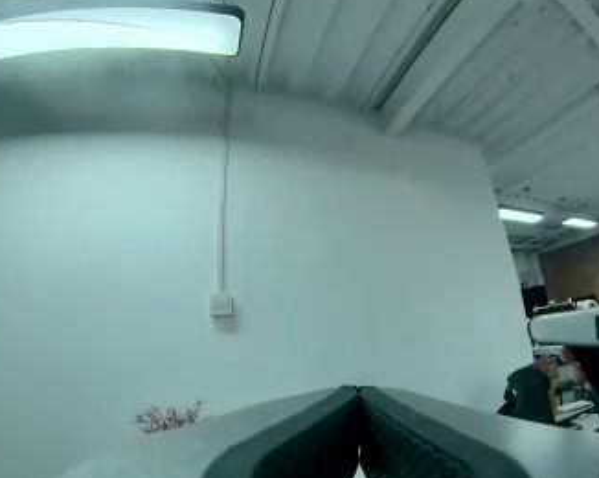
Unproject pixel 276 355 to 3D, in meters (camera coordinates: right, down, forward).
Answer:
(-0.109, 0.498, 1.145)

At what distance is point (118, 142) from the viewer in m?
1.305

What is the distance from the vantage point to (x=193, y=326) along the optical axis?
1.116m

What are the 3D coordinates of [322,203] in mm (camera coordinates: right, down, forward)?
(118, -190, 1453)

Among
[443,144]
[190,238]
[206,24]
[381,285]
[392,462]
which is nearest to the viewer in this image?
[392,462]

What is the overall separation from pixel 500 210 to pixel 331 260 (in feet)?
7.710

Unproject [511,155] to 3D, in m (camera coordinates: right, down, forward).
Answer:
(2.081, -0.881, 2.212)

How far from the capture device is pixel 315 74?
5.071 feet

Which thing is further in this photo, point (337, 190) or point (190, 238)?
point (337, 190)

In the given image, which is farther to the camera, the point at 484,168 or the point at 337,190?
the point at 484,168

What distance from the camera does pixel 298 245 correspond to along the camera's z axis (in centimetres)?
134.1

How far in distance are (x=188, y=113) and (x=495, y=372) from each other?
2.374 meters

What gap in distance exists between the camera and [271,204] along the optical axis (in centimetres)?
138.0

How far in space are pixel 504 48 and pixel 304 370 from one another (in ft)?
7.016

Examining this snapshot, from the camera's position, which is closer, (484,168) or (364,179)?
(364,179)

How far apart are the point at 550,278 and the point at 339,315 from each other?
5.549 metres

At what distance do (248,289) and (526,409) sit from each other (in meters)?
1.368

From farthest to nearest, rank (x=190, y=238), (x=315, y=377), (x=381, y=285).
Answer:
(x=381, y=285), (x=190, y=238), (x=315, y=377)

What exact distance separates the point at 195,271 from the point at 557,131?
305.1 centimetres

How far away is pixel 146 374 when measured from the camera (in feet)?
3.307

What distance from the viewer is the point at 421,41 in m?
1.270

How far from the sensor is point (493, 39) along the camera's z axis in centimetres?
117.9

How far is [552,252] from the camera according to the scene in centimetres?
413.7
